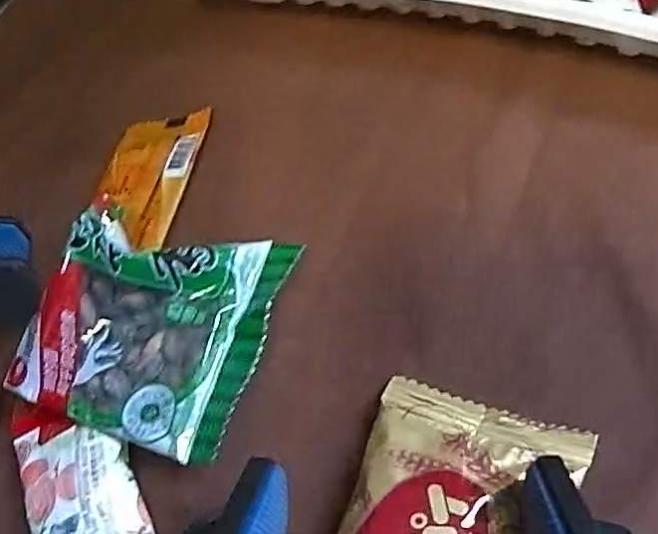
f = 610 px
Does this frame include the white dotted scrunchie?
nope
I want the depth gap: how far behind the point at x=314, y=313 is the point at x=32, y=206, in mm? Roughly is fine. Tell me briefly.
About 67 mm further away.
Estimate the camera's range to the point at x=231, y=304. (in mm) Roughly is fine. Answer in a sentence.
The camera is 155 mm from the point at x=231, y=304.
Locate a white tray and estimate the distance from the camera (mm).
x=500, y=11, 175 mm
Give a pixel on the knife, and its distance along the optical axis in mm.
This image doesn't seem to have a knife in it.
